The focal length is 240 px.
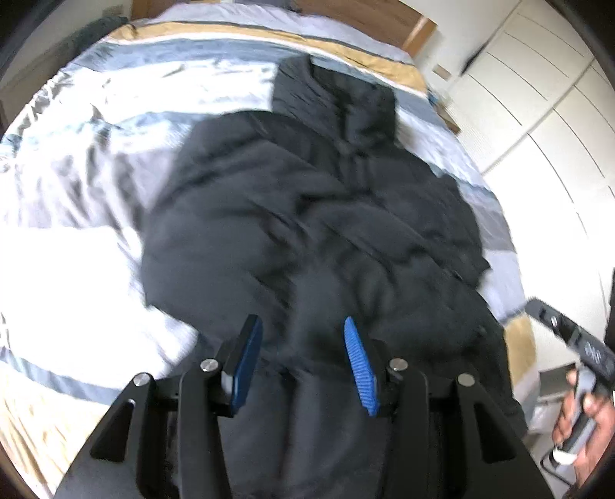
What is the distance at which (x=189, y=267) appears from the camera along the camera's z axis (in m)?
0.161

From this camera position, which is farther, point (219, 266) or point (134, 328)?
point (134, 328)

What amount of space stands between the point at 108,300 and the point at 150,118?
330 mm

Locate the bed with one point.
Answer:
(77, 161)

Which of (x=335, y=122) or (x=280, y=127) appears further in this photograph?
(x=335, y=122)

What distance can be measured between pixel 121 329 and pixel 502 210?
109.7cm

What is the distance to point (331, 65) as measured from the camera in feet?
2.212

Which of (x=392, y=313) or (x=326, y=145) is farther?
(x=326, y=145)

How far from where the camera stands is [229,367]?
0.071 m

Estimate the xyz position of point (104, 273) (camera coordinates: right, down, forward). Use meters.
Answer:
(-0.226, 0.017, 0.193)

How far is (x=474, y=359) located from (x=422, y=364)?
0.132 meters

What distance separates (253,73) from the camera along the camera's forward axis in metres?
0.466

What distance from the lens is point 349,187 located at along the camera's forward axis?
0.331 m

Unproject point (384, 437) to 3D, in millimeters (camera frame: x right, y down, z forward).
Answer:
(71, 161, 156)

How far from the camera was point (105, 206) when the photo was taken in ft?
0.725

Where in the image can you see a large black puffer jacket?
(308, 215)

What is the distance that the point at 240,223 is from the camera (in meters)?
0.178

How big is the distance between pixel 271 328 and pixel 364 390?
0.102 meters

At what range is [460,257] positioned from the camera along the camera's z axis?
0.297 meters
